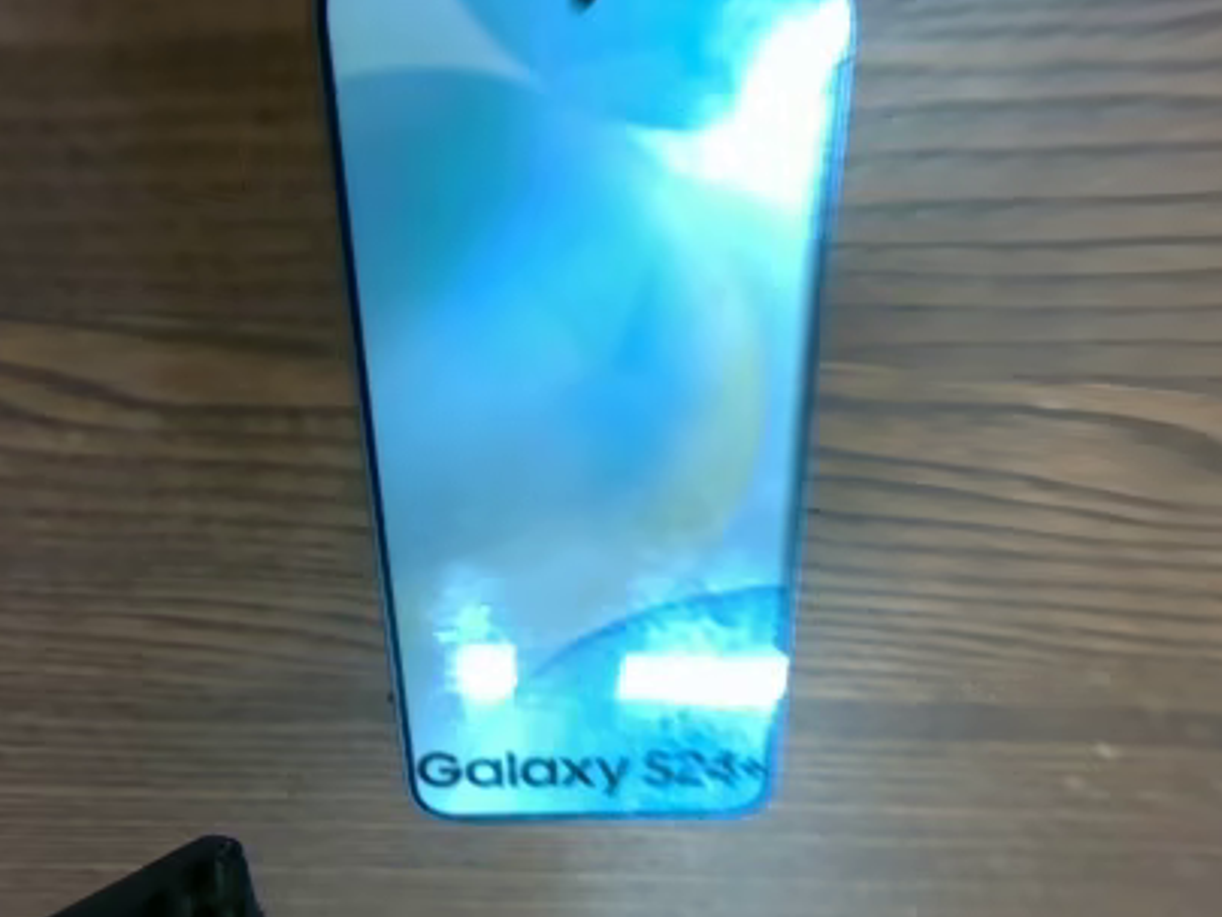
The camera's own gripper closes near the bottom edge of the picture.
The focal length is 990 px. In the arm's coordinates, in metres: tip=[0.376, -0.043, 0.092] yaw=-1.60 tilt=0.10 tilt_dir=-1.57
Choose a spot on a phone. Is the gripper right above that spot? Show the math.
Phone: pixel (585, 137)
Spot straight below the gripper: (673, 515)
Offset right in the picture ≈ -0.012 m
Offset up in the picture ≈ 0.062 m
Picture right, in the arm's axes = (cos(yaw), sin(yaw)) = (cos(-1.60), sin(-1.60)) = (-0.029, -1.000)
Picture up, in the arm's axes = (-sin(yaw), cos(yaw)) = (1.000, -0.029)
Move = offset right × picture right + offset up × picture up = -0.012 × (-0.029, -1.000) + 0.062 × (1.000, -0.029) = (0.062, 0.010) m
Target = tip + move = (0.376, -0.043) + (0.062, 0.010) = (0.438, -0.033) m
Distance to move = √(0.062² + 0.010²) = 0.063 m
Lined up (within 0.02 m)? 0.063 ≥ 0.02, so no
